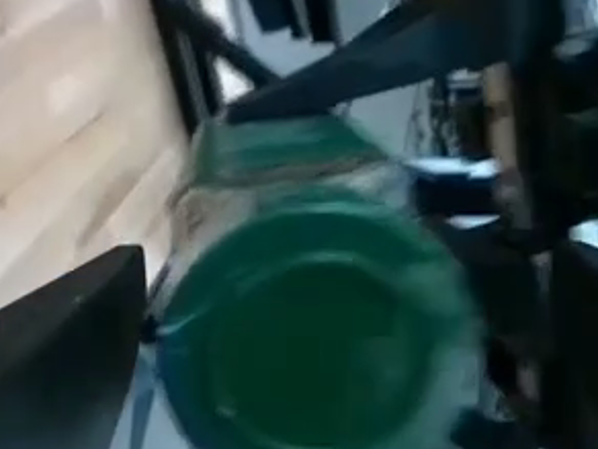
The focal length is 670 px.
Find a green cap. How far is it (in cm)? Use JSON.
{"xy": [320, 329], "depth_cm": 10.0}
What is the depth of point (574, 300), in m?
0.10
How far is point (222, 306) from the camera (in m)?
0.10
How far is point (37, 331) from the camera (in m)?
0.07
